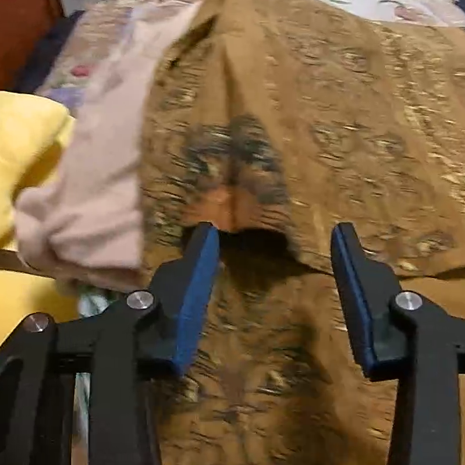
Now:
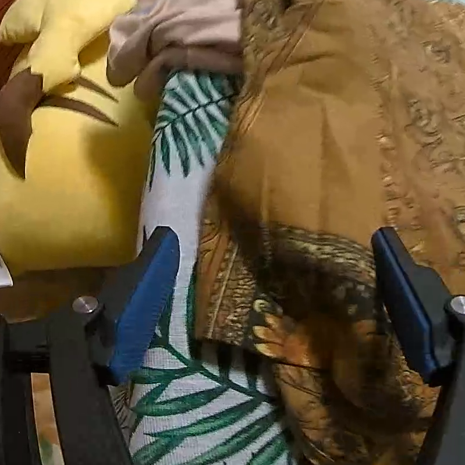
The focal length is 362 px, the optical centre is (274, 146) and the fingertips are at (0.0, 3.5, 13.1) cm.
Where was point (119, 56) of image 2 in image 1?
[29, 255]
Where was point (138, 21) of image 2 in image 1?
[43, 203]
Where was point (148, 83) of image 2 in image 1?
[63, 289]
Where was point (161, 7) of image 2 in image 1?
[60, 193]
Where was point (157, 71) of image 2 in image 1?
[67, 284]
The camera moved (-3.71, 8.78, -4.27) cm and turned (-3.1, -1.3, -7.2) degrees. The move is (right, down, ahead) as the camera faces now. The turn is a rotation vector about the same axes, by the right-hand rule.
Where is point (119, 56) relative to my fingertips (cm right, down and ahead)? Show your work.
Same point in image 1: (29, 255)
Lens distortion: too large to triangulate
Depth by eye: about 20.2 cm
Right of the camera: about -9.5 cm
Down from the camera: about -5.5 cm
From the fingertips = (right, down, depth) - fingertips = (-9.5, -5.5, 20.2) - (0.0, 3.5, 13.1) = (-9.5, -9.0, 7.1) cm
If I closed now, would that point be between the fingertips? no
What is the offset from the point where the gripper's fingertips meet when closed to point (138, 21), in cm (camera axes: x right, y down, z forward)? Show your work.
Same point in image 1: (43, 203)
Lens distortion: too large to triangulate
Depth by eye: about 21.2 cm
Right of the camera: about -8.8 cm
Down from the camera: about -8.1 cm
From the fingertips = (right, down, depth) - fingertips = (-8.8, -8.1, 21.2) - (0.0, 3.5, 13.1) = (-8.8, -11.6, 8.1) cm
If I closed now, would that point be between the fingertips? no
